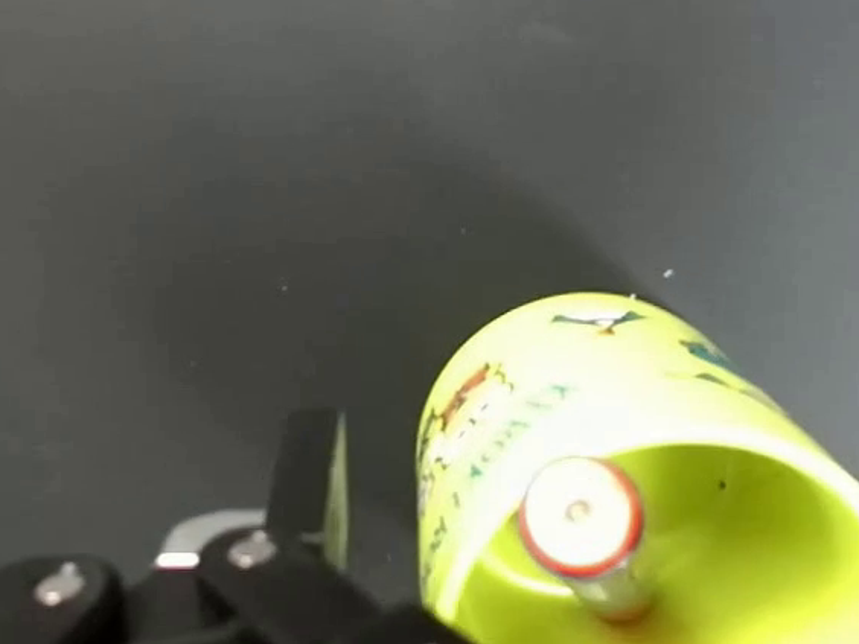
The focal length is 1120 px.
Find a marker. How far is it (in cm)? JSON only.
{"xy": [582, 516], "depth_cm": 16.6}
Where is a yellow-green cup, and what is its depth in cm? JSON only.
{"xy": [588, 376], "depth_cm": 21.1}
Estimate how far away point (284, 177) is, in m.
0.266
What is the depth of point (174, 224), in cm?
26.8
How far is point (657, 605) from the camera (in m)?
0.272
